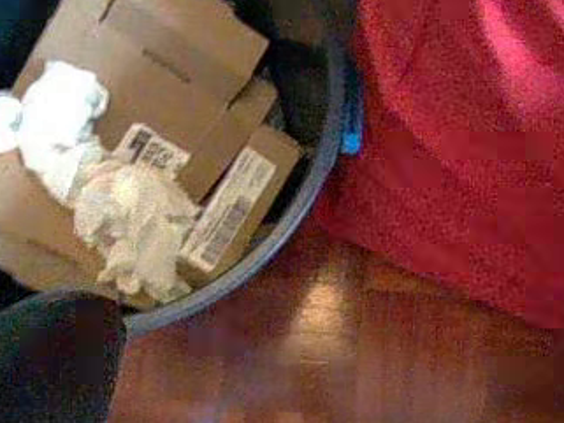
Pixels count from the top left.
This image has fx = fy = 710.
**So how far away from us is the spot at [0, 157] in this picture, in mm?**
Maybe 522 mm.

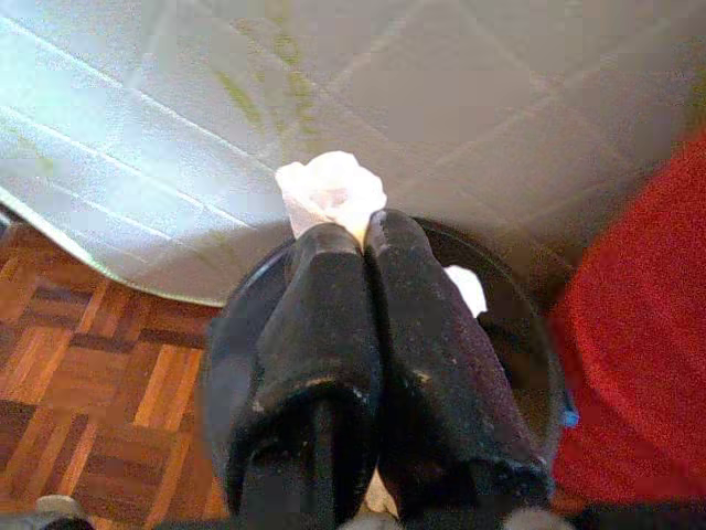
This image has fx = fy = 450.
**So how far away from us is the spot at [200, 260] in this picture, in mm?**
Maybe 590 mm.

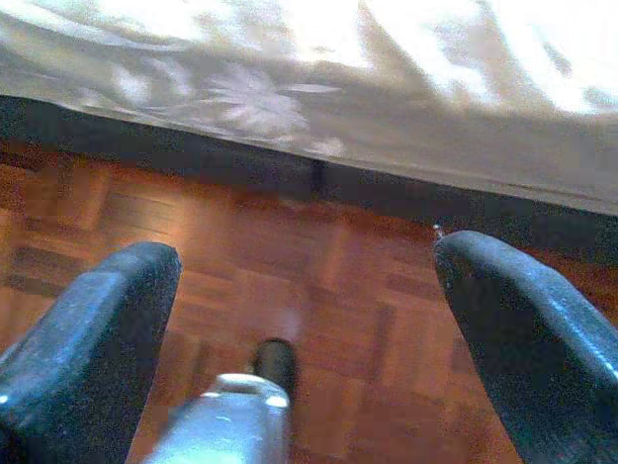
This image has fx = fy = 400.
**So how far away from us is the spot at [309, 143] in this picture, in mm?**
Maybe 435 mm.

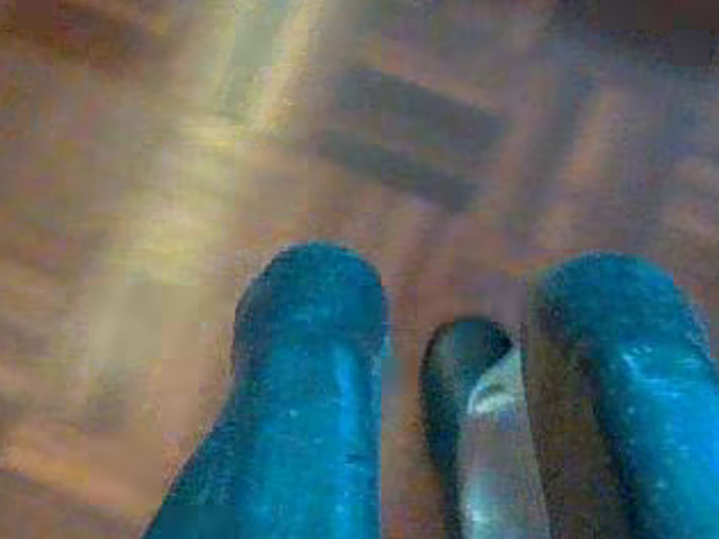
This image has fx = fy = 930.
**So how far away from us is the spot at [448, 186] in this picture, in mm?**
Maybe 651 mm.

